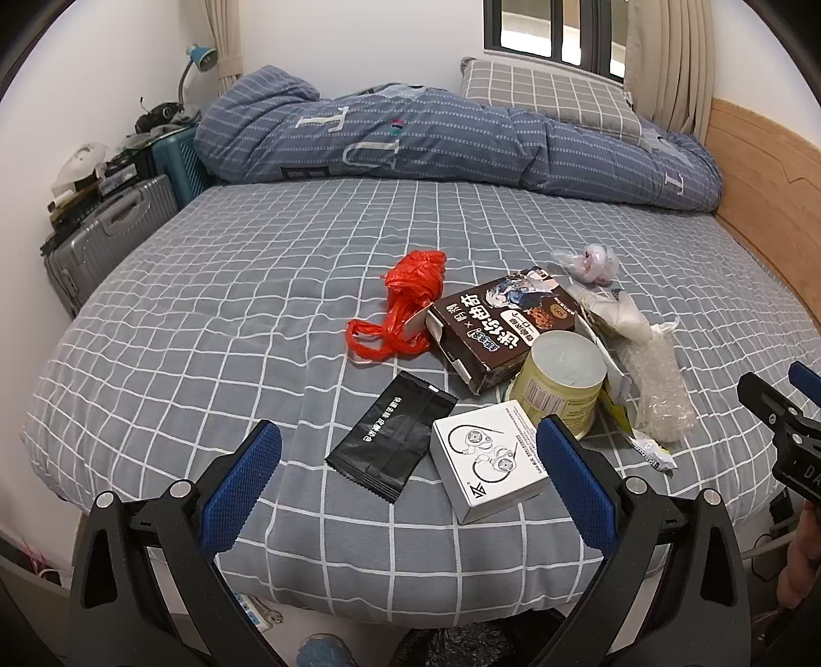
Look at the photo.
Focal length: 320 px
Identify the one closer to the camera: the bed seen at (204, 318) or the rolled blue duvet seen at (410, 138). Answer: The bed is nearer.
Identify the one closer to the camera: the cream can or the brown carton. Answer: The cream can is nearer.
Identify the one closer to the camera: the white earphone box or the black sachet. Answer: The white earphone box is nearer.
Identify the one closer to the camera: the red plastic bag or the checked pillow. Answer: The red plastic bag is nearer.
